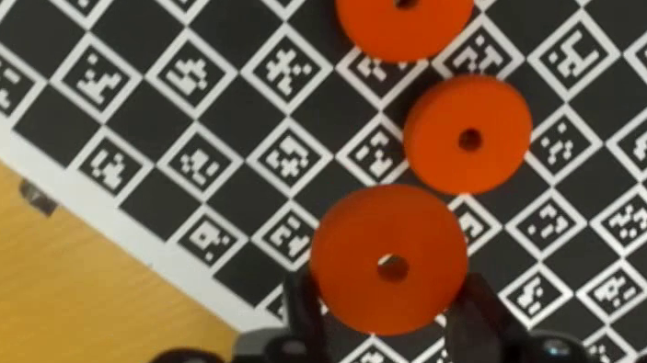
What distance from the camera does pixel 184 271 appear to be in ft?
0.741

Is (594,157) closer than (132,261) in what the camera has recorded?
Yes

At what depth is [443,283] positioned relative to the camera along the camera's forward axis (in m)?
0.162

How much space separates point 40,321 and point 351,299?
0.509ft

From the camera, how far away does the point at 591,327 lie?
0.251 meters

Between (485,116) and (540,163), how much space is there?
0.033m

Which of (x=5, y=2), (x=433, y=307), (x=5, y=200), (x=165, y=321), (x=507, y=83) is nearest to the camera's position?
(x=433, y=307)

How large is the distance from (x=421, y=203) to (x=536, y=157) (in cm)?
7.7

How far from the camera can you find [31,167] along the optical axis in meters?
0.205

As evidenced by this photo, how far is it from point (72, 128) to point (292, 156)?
0.223 feet

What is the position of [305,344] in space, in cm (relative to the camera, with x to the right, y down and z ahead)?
(-0.4, 3.1, 12.7)

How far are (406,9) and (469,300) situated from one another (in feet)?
0.265

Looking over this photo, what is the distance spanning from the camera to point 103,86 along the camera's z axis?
0.198m

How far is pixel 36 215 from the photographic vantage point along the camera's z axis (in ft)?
0.773

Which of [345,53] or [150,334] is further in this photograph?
[150,334]

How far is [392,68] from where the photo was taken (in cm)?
20.4

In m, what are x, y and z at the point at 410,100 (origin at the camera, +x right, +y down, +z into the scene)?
(0.026, -0.024, 0.209)

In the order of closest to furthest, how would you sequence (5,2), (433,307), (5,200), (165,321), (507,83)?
(433,307) < (5,2) < (507,83) < (5,200) < (165,321)

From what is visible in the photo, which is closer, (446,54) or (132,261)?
(446,54)

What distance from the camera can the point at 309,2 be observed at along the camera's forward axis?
194mm

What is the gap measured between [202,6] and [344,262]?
0.280ft

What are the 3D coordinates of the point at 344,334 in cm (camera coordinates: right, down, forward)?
(0.8, 5.6, 24.3)

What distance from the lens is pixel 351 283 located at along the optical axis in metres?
0.160
